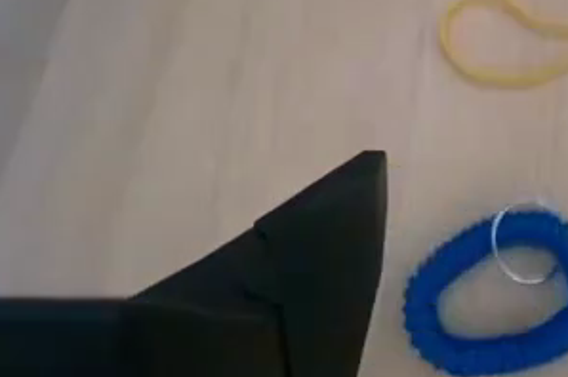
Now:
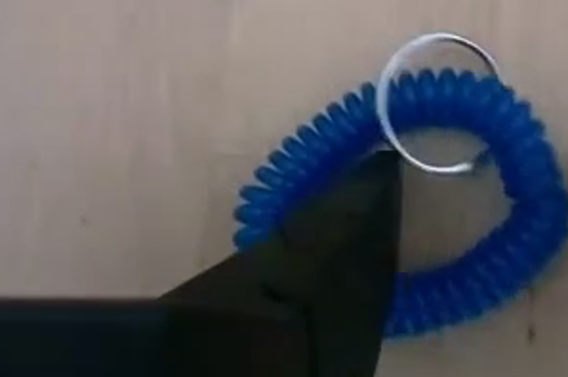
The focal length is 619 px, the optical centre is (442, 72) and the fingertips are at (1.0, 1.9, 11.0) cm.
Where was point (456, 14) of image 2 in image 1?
[540, 186]
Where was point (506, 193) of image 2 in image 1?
out of view
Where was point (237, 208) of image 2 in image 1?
[403, 305]
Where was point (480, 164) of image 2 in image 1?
[552, 274]
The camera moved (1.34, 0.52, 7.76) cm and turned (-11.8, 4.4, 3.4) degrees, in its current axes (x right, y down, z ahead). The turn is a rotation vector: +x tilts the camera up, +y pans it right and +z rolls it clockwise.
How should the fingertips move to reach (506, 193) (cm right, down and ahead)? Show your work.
Same point in image 1: out of view, so can't triangulate
Depth ≈ 10.9 cm
Right of the camera = (x − centre x) × depth / focal length = (506 − 442) × 10.9 / 619 = 1.1 cm
Down from the camera = (y − centre y) × depth / focal length = (193 − 72) × 10.9 / 619 = 2.1 cm
Offset = (right, down, depth) − fingertips = (1.1, 2.1, 10.9) − (1.0, 1.9, 11.0) = (0.1, 0.2, -0.1) cm
Between the fingers? yes
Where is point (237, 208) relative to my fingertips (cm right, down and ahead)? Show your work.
Same point in image 1: (403, 305)
Lens distortion: small
Without the rotation = (403, 305) rotated by (11.8, -4.4, -3.4) degrees = (368, 172)
Disparity in x = 368 − 237 = 131 px
Pixels from centre = 368 − 442 = -74 px
Depth = (focal length × move right − pixels from centre × move ahead) / disparity = (619 × 1.34 − (-74) × 7.76) / 131 = (829.46 − (-574.24)) / 131 = 1403.7 / 131 = 10.7 cm
Right of the camera = (x − centre x) × depth / focal length = (237 − 442) × 10.7 / 619 = -3.5 cm
Down from the camera = (y − centre y) × depth / focal length = (208 − 72) × 10.7 / 619 = 2.4 cm
Offset = (right, down, depth) − fingertips = (-3.5, 2.4, 10.7) − (1.0, 1.9, 11.0) = (-4.5, 0.5, -0.3) cm
Between the fingers? maybe
